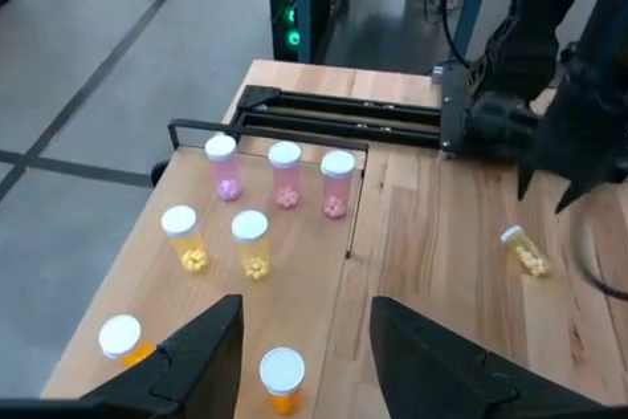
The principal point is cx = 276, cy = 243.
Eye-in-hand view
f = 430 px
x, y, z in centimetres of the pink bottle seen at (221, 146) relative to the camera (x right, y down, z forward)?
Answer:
(-4.6, -8.3, 37.2)
